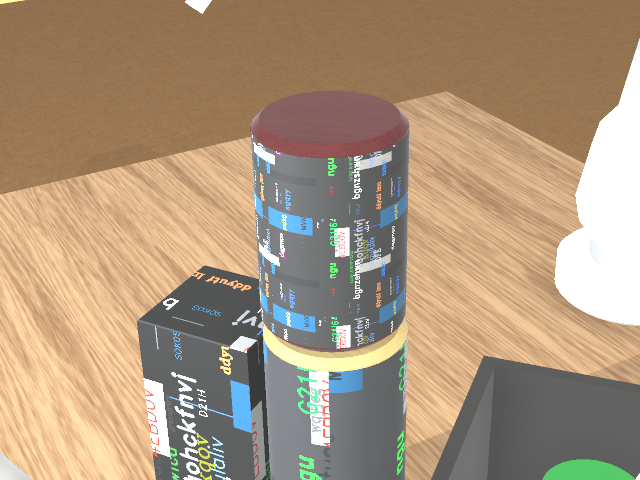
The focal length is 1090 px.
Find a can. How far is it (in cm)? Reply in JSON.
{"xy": [337, 410], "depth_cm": 53.6}
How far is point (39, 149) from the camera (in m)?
3.35
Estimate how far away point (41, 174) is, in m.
3.19
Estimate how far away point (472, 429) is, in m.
0.65
